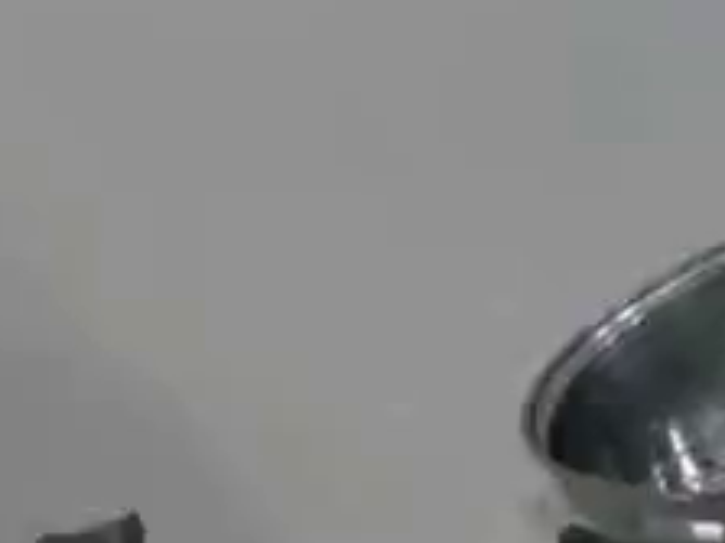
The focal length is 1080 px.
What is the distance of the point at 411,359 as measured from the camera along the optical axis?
71.1 centimetres

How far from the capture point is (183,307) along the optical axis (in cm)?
70.6

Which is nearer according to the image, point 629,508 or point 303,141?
point 629,508

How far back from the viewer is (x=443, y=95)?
0.674 meters

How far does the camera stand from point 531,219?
68.9 centimetres

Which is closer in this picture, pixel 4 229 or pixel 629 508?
pixel 629 508

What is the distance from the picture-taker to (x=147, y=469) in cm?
73.1

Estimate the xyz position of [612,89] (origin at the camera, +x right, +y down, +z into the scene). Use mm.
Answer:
(153, -112, 670)

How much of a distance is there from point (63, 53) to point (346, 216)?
20.8 cm

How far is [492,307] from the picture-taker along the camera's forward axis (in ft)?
2.304

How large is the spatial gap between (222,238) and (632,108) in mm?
270

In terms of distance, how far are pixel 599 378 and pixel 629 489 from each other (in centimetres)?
16.9

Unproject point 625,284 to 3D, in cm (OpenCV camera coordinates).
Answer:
(16.7, 0.8, 69.7)

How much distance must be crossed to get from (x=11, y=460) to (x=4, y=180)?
0.195m

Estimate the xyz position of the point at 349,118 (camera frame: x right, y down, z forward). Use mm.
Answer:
(-9, -97, 679)

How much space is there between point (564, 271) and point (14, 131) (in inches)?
14.40

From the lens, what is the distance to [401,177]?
0.686 metres

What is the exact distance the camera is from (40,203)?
693 mm

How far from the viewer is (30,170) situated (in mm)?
689

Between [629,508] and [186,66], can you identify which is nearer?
[629,508]

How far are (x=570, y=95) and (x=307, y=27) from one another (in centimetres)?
16.9
